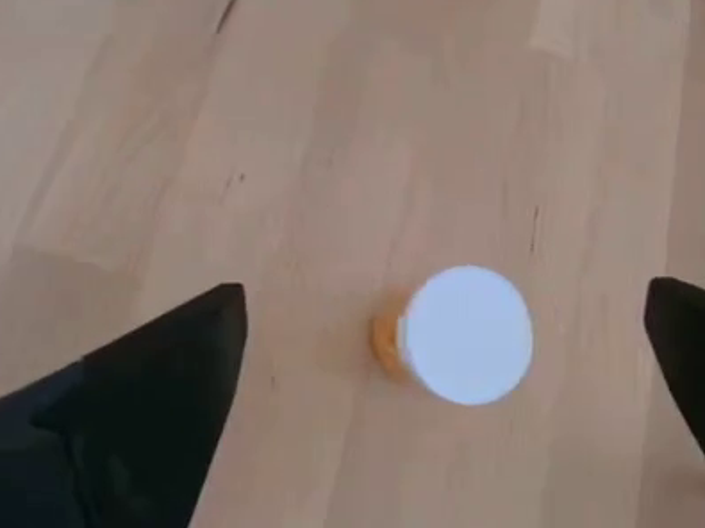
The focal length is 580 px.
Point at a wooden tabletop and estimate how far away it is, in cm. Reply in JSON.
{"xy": [184, 88], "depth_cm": 24.8}
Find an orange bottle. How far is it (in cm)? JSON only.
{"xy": [450, 336], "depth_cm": 18.9}
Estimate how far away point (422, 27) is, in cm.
28.6
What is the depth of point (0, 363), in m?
0.209
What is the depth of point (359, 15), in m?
0.278
